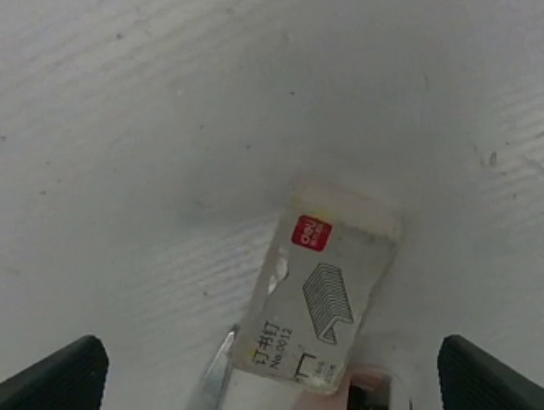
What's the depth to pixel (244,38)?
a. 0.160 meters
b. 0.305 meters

a. 0.160 meters

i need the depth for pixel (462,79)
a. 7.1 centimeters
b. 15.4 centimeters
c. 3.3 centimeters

b. 15.4 centimeters

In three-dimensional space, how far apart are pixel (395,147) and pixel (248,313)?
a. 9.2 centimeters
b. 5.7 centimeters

b. 5.7 centimeters

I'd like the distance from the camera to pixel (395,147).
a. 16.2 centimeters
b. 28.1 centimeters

a. 16.2 centimeters

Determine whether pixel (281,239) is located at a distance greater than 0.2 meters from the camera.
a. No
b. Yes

a. No

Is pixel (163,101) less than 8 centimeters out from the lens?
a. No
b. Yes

a. No

